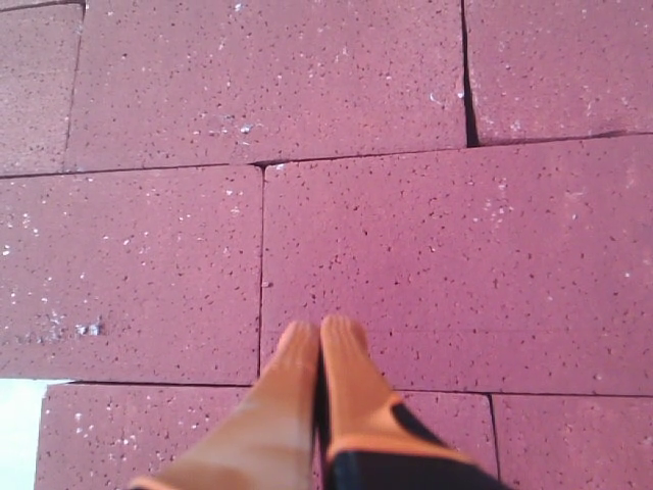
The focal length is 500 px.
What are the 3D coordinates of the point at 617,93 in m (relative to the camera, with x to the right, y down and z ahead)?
(0.144, -0.064, 0.250)

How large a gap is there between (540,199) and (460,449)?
0.12 m

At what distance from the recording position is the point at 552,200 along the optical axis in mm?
246

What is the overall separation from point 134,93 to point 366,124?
0.15m

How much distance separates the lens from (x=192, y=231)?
28.5 cm

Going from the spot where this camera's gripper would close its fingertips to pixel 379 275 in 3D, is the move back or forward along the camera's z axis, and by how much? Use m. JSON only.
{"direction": "forward", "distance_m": 0.137}

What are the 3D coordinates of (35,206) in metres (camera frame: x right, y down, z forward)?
(-0.178, -0.010, 0.311)

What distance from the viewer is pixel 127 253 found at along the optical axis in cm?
29.1

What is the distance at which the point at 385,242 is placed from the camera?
26.0cm

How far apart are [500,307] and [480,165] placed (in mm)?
72

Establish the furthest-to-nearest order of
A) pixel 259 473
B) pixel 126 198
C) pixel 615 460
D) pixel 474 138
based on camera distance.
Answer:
pixel 126 198 > pixel 474 138 > pixel 615 460 > pixel 259 473

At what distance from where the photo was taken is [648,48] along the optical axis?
0.826 feet

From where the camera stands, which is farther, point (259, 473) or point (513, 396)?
point (513, 396)

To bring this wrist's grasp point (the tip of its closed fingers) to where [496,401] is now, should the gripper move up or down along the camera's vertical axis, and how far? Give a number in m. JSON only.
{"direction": "down", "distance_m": 0.050}

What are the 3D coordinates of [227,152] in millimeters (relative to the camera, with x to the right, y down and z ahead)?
(-57, -41, 291)

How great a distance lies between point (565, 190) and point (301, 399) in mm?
209

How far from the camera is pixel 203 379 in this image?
0.872 ft

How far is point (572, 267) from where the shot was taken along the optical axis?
9.38 inches

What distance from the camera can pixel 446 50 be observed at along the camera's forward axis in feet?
0.90

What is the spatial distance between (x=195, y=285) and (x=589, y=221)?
20.3cm

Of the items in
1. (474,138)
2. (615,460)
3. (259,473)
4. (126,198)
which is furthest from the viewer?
(126,198)

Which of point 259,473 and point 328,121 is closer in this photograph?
point 259,473

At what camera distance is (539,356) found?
233 mm

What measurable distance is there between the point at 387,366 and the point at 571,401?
3.26 inches

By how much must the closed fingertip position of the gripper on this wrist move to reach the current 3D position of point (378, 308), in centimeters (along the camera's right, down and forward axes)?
(2.7, 1.1, 13.3)

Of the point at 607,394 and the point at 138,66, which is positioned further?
the point at 138,66

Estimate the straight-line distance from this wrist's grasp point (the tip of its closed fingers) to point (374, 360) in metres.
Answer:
0.14
